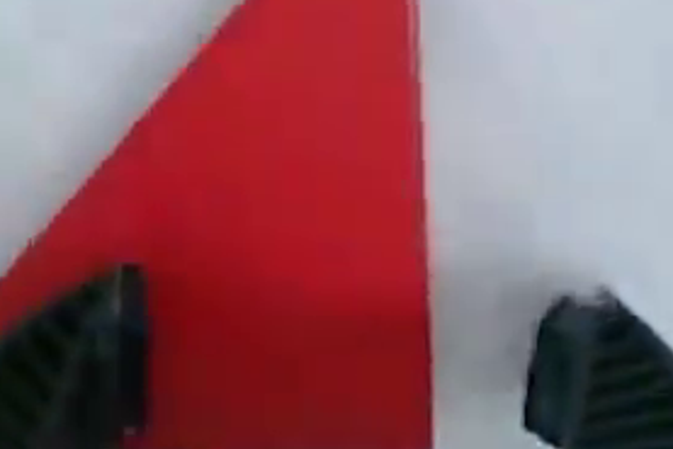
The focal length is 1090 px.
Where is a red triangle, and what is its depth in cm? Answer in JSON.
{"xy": [266, 188], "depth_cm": 12.7}
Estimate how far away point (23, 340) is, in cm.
10.8
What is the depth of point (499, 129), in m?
0.129
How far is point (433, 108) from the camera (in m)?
0.129
